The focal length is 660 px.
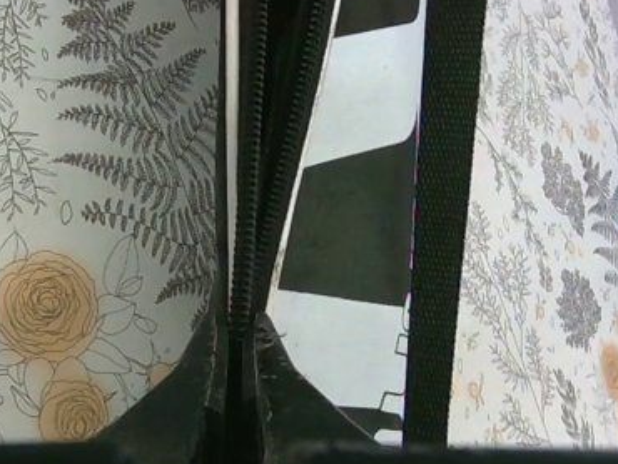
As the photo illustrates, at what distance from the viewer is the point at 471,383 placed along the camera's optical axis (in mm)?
382

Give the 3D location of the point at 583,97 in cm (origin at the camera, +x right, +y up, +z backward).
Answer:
(22.5, 11.1, -56.6)

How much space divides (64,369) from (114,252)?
0.048 m

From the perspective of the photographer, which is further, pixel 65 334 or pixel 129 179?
pixel 129 179

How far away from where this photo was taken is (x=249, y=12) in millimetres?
126

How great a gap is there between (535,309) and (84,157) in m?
0.317

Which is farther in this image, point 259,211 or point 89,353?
point 89,353

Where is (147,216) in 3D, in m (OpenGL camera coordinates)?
(-0.065, 0.006, -0.260)

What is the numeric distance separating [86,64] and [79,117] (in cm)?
2.4

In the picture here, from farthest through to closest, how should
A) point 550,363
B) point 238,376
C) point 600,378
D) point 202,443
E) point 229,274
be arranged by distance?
1. point 600,378
2. point 550,363
3. point 229,274
4. point 238,376
5. point 202,443

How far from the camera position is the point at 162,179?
269mm

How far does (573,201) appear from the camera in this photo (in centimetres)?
51.4

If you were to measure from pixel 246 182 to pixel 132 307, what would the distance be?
137 mm

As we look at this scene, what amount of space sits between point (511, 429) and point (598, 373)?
12.2cm

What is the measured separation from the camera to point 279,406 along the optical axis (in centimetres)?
9.1

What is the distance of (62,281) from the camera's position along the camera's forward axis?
0.755ft

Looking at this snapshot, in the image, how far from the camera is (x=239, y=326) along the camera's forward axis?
0.129 meters

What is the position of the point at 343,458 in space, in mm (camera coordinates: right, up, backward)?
(2, -12, -34)

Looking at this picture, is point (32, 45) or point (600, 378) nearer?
point (32, 45)

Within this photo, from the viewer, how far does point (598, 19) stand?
0.624 meters

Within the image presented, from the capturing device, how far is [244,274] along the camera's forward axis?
0.130 m

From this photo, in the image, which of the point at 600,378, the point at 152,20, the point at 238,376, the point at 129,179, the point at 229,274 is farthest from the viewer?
the point at 600,378
